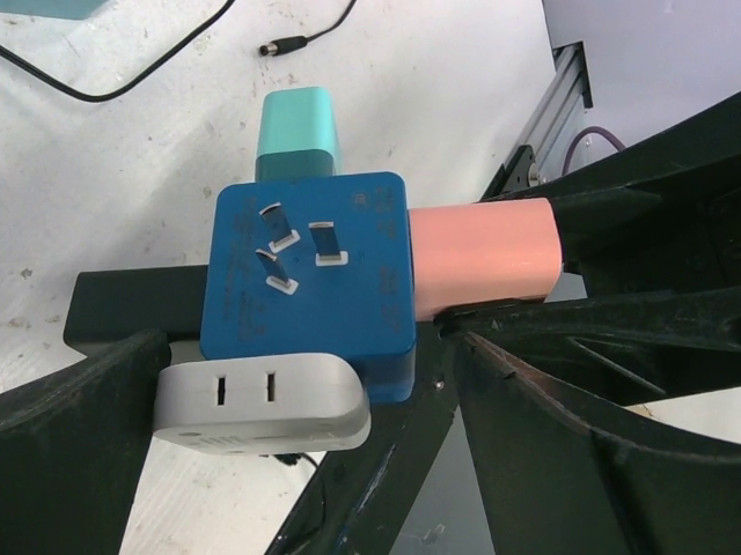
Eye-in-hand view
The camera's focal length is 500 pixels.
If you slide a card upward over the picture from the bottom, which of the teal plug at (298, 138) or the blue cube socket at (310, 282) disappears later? the teal plug
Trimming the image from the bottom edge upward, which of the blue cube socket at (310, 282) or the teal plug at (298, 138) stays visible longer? the teal plug
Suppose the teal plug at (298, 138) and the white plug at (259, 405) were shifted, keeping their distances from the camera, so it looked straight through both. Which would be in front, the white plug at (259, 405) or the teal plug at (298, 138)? the white plug
